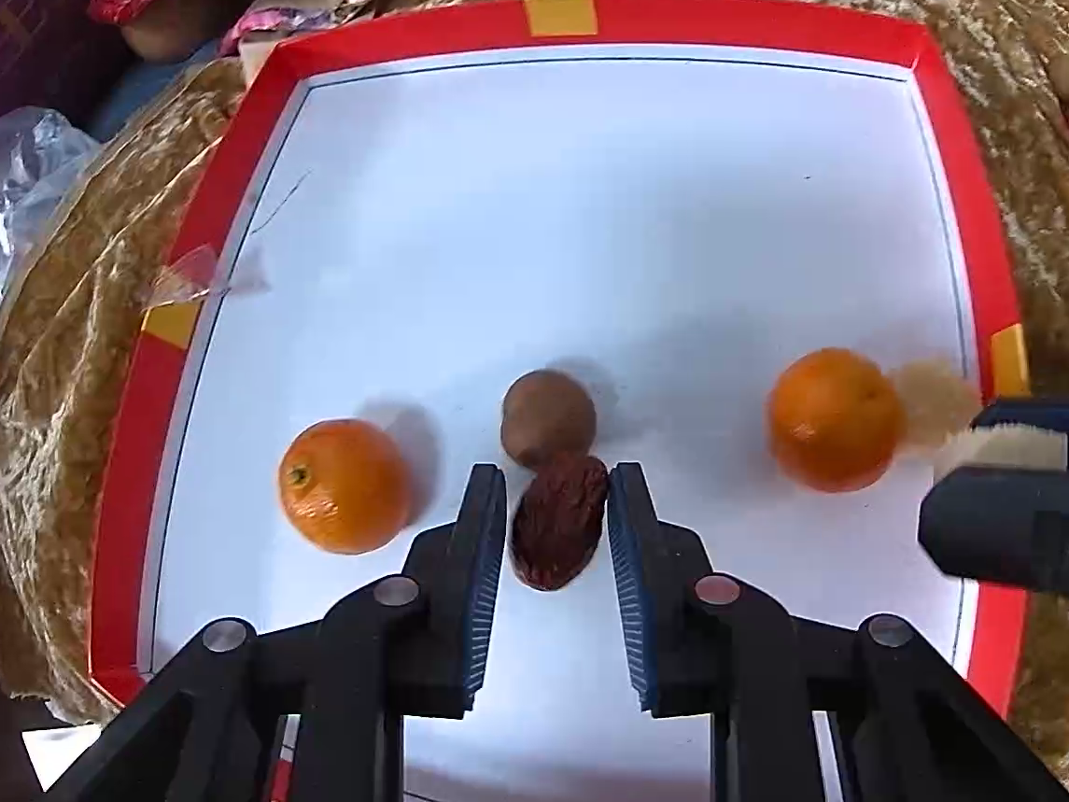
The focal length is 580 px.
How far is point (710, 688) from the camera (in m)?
0.065
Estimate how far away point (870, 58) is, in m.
0.170
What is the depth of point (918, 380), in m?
0.122
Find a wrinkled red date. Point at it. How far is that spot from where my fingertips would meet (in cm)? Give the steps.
Where the fingertips would meet: at (553, 481), depth ≈ 13.1 cm
Wrinkled red date: at (559, 517), depth ≈ 10.9 cm
Forward = object depth − fingertip depth = 10.9 − 13.1 = -2.2 cm
Right of the fingertips ≈ 0.1 cm
Down from the fingertips ≈ 0.2 cm
Distance = √(forward² + right² + down²) = √((-2.2)² + 0.1² + 0.2²) = 2.2 cm
